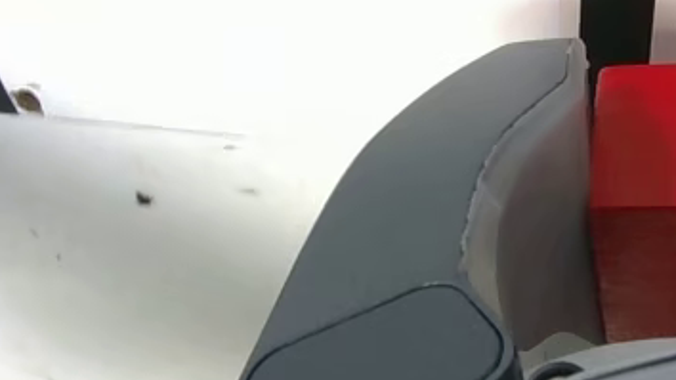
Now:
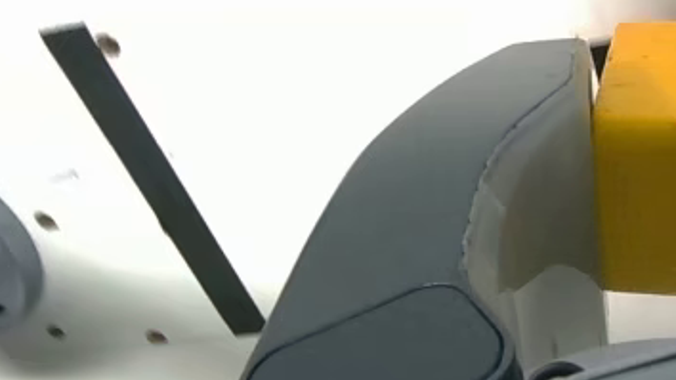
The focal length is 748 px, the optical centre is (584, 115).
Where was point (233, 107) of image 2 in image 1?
out of view
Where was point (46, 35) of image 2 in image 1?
out of view
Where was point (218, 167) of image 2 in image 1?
out of view
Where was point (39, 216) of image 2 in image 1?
out of view
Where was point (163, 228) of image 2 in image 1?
out of view
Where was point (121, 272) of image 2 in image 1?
out of view
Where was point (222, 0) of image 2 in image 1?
out of view
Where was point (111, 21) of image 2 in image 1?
out of view
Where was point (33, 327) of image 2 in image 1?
out of view
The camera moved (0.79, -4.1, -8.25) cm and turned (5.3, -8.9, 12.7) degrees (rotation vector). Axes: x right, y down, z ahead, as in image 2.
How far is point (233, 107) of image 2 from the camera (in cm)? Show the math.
Match in image 1: out of view, so can't triangulate
Estimated depth ~ 26.7 cm
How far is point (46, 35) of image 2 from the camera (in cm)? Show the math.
Match in image 1: out of view, so can't triangulate
Estimated depth ~ 26.1 cm
